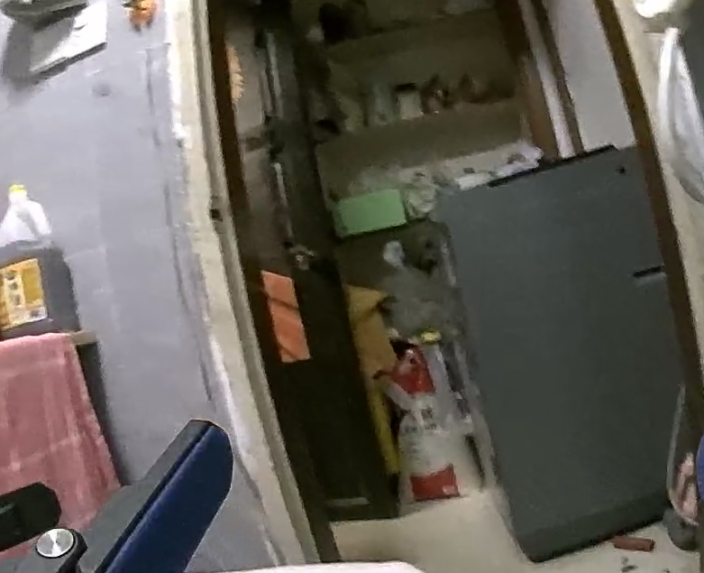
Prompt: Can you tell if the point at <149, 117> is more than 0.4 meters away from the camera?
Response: Yes

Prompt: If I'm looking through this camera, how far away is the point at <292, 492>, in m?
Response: ~0.841 meters

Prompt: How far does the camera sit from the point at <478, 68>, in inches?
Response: ~77.8 inches

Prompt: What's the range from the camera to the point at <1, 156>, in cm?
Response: ~86.0 centimeters

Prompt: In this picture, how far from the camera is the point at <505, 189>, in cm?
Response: ~107.9 centimeters

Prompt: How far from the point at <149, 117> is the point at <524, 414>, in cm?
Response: ~90.1 centimeters

